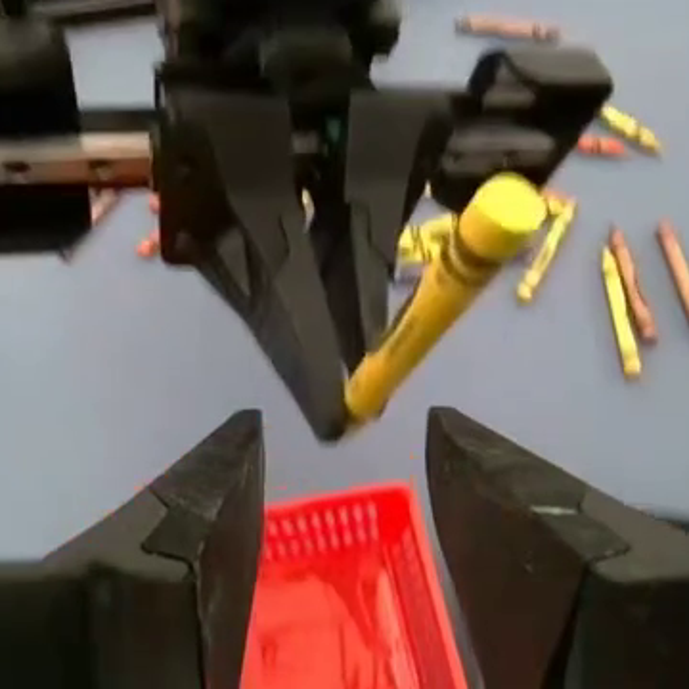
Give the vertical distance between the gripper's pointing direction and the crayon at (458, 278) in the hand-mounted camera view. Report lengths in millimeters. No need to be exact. 34 millimeters up
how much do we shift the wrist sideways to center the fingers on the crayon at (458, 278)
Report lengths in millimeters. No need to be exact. 13 millimeters right
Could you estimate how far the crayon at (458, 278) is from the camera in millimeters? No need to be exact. 85 millimeters
